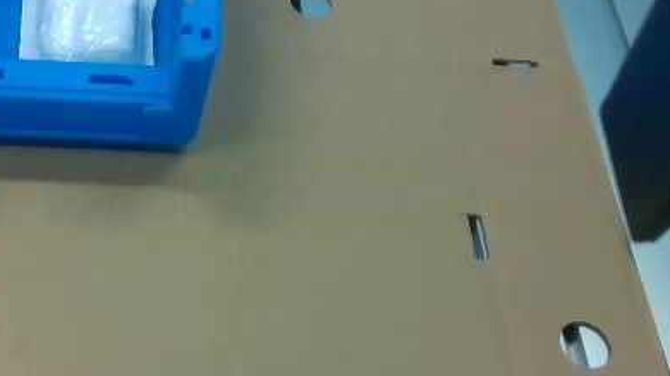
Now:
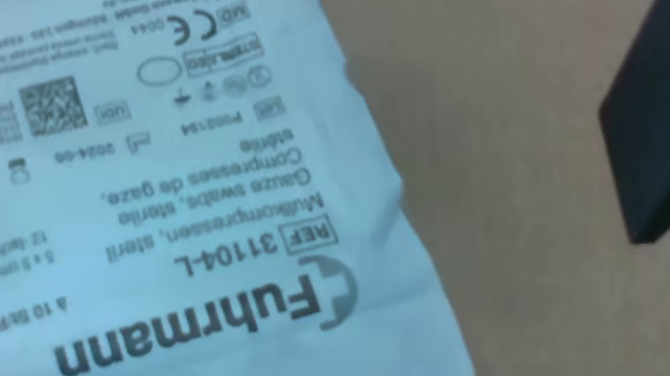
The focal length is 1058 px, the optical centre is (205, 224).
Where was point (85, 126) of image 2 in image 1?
out of view
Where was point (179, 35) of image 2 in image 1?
out of view
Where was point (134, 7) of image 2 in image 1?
out of view
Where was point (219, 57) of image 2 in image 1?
out of view
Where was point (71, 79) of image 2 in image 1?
out of view
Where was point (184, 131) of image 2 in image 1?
out of view
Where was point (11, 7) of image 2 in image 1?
out of view
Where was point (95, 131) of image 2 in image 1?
out of view
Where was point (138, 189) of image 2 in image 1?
out of view
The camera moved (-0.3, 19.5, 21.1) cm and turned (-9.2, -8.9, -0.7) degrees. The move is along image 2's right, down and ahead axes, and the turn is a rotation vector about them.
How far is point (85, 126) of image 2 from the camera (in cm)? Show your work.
In image 1: out of view, so can't triangulate
Depth ~ 15.3 cm
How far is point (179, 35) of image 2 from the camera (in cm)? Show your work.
In image 1: out of view, so can't triangulate
Depth ~ 15.9 cm
